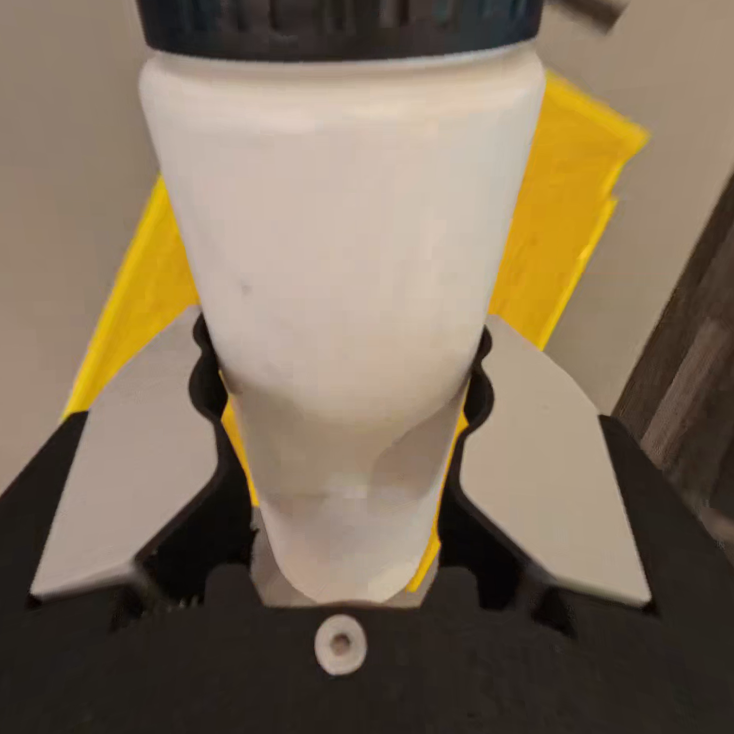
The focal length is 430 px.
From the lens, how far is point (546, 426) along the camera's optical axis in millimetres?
87

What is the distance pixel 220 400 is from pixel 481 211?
2.94 inches

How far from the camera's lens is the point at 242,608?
2.17 inches

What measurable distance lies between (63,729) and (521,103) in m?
0.090

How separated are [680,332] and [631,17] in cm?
98.8

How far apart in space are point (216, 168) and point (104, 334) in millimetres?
183

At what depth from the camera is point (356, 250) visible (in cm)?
6.3

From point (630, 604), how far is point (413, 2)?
79mm

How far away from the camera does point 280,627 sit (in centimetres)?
5.2

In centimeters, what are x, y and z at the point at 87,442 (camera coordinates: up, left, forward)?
(-1.3, 5.2, 7.7)

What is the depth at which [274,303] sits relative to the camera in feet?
0.234

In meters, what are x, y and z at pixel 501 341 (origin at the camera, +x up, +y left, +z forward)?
(0.007, -0.033, 0.111)

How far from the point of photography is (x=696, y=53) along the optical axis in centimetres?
32.0

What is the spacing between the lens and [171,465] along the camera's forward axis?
0.244 ft

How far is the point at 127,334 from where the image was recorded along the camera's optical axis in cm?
22.2

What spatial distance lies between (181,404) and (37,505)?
28 mm

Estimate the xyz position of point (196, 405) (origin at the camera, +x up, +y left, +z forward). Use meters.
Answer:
(-0.007, 0.036, 0.088)

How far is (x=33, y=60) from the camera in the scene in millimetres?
261
